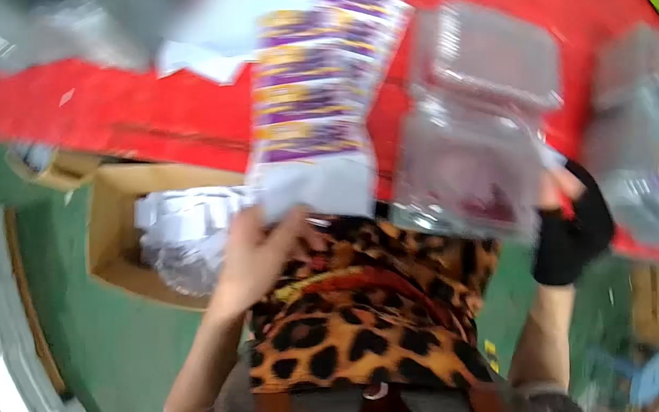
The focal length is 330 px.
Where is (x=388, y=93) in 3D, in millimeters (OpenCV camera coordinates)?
(77, -152, 425)

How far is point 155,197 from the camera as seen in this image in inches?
49.11

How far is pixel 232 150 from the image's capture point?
42.6 cm

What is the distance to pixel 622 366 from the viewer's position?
127.7cm

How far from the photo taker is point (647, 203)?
0.281m

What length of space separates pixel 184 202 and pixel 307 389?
1.192 m

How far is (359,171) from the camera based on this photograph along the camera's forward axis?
317 mm

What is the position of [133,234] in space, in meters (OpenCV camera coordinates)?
(-0.884, 0.112, 1.287)

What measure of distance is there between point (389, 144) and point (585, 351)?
6.323 feet

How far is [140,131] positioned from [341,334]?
0.390m

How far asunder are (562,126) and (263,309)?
57.4cm

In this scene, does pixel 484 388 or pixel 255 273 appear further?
pixel 255 273

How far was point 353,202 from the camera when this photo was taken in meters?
0.331

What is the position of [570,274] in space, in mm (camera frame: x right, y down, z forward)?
(232, 66, 254)

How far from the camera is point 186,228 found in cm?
128.9

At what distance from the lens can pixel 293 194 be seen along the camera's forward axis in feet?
1.049

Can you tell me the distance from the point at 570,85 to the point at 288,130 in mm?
458

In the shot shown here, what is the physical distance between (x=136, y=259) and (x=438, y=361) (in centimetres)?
146.7

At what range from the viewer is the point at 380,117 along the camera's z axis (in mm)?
422
